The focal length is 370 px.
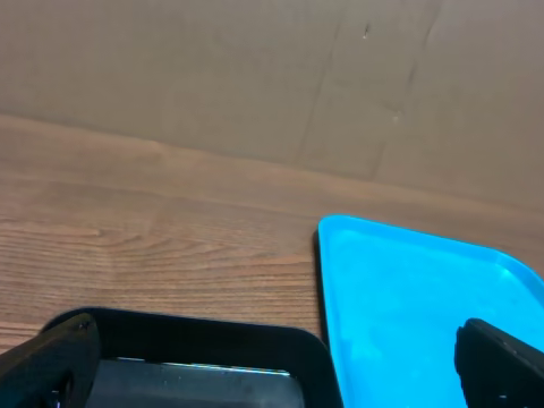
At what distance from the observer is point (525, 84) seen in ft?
1.999

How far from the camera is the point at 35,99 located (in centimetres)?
54.1

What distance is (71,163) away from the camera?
46.9cm

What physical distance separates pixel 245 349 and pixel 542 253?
554 millimetres

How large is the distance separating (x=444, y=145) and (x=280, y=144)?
0.976 ft

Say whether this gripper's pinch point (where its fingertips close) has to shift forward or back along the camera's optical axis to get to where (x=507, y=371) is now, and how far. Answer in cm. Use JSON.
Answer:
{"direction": "back", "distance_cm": 2.1}

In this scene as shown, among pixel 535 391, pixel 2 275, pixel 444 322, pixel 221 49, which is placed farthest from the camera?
pixel 221 49

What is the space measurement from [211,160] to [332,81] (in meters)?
0.226

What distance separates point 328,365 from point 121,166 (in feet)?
1.230

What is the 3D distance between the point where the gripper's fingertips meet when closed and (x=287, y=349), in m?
0.187

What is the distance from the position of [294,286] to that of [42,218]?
260 mm

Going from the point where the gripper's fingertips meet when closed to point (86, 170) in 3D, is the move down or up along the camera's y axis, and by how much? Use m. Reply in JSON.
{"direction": "up", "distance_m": 0.076}

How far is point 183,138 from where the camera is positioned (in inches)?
23.43

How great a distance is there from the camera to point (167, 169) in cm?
51.7

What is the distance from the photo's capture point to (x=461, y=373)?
9.2cm

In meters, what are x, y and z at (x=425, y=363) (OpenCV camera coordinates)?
(0.135, 0.140, 0.319)

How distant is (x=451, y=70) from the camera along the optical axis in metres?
0.585

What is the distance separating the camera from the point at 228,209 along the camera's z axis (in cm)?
46.7

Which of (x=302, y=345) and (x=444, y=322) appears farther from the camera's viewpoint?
(x=444, y=322)

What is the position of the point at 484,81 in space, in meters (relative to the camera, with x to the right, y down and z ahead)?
(0.352, -0.204, 0.598)

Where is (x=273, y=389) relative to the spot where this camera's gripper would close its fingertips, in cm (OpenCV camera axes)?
(0.0, 10.0, 17.0)

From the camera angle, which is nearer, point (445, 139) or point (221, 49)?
point (221, 49)

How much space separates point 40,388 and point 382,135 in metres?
0.623

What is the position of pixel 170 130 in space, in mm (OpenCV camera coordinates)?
(-160, -116, 587)

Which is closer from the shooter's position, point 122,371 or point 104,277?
point 122,371

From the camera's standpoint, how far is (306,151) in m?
0.629

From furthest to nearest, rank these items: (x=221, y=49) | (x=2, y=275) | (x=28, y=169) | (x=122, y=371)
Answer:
(x=221, y=49), (x=28, y=169), (x=2, y=275), (x=122, y=371)
